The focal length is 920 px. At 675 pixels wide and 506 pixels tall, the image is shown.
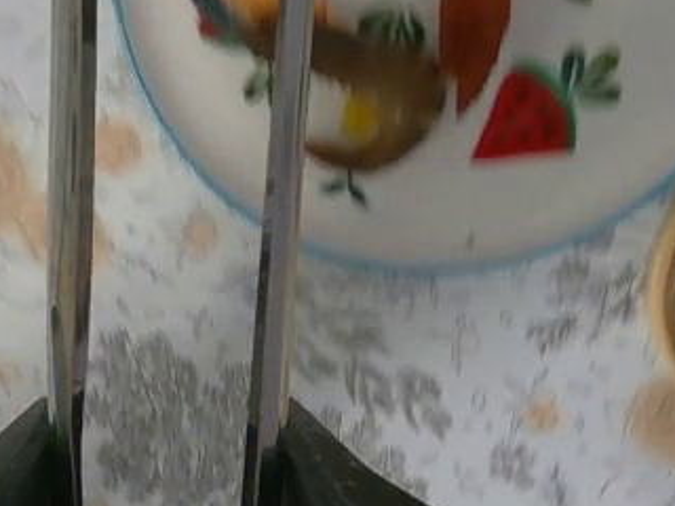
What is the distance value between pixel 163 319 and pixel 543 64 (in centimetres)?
15.9

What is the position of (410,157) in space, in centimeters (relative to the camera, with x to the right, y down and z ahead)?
(2.3, -3.2, 31.8)

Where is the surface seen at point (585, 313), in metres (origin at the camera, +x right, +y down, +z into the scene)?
(0.087, 0.022, 0.349)

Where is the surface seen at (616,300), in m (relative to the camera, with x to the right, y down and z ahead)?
(0.098, 0.018, 0.349)

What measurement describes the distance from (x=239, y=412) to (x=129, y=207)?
92 mm

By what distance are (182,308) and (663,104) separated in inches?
6.93

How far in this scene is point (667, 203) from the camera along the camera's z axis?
33.7cm

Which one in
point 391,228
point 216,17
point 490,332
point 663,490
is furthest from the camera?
point 663,490

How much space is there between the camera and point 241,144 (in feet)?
1.023

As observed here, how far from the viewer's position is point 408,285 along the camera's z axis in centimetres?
34.3

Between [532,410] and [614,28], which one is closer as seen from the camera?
[614,28]

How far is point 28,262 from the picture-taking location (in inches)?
13.11

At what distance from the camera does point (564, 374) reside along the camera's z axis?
0.356 m

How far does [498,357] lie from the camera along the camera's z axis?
35.3 centimetres

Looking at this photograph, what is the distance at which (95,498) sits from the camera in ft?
1.197

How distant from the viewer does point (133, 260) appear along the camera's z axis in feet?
1.098

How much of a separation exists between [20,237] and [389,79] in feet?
0.476

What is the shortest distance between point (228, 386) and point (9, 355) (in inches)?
3.46

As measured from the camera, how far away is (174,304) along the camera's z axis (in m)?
0.341

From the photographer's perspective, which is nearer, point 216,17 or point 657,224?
point 216,17

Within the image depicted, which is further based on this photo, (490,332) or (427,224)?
(490,332)

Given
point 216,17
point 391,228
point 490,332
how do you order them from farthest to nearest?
1. point 490,332
2. point 391,228
3. point 216,17
